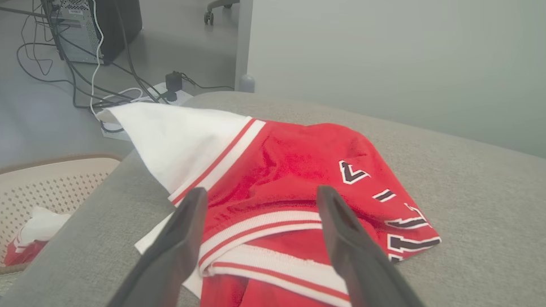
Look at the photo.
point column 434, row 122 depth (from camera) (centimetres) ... 63
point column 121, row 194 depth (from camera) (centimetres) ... 25
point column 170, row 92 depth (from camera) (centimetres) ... 107
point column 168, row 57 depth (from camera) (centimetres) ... 145
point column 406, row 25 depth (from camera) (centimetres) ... 52
